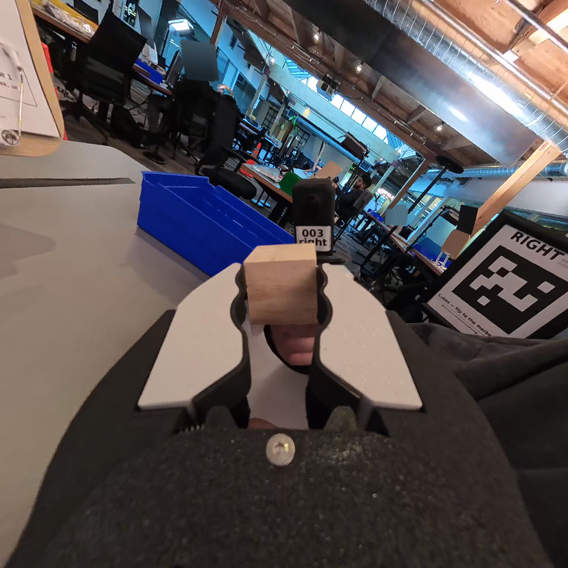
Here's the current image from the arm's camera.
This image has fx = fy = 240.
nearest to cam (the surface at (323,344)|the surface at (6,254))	the surface at (323,344)
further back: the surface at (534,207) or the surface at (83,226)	the surface at (534,207)
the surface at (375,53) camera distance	323.5 cm
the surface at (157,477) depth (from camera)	4.5 cm
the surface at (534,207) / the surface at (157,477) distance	625.7 cm
